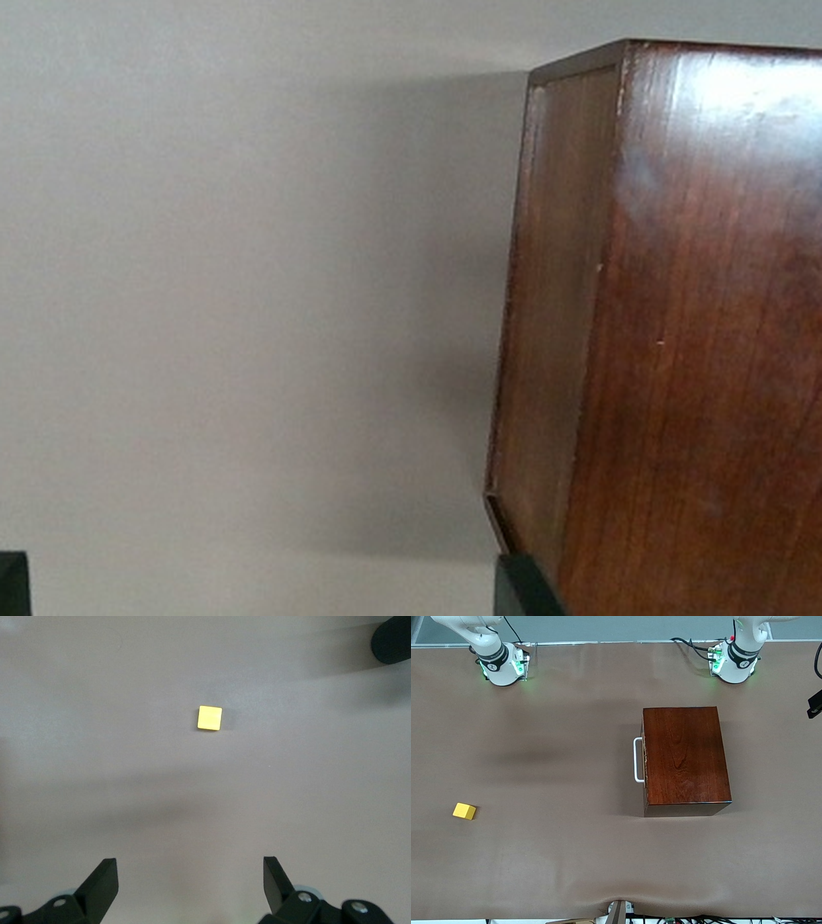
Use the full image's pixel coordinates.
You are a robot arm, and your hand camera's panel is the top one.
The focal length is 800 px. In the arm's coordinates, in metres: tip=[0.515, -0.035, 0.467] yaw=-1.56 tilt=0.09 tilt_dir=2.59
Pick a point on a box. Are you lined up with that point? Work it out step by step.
Box: at (755, 371)
Where the gripper would land: (325, 280)
Offset right in the image ~ 0.232 m
Offset up in the image ~ -0.022 m
Image right, in the arm's axes = (cos(yaw), sin(yaw)) = (cos(-1.56), sin(-1.56)) = (0.011, -1.000)
Image up, in the arm's axes = (-sin(yaw), cos(yaw)) = (1.000, 0.011)
Move = offset right * image right + offset up * image up = 0.232 * (0.011, -1.000) + (-0.022) * (1.000, 0.011) = (-0.019, -0.232) m
Target = tip + move = (0.515, -0.035) + (-0.019, -0.232) = (0.496, -0.267) m
Length of the move = sqrt((-0.019)**2 + (-0.232)**2) = 0.233 m
Lined up (within 0.02 m)? 0.233 >= 0.02, so no
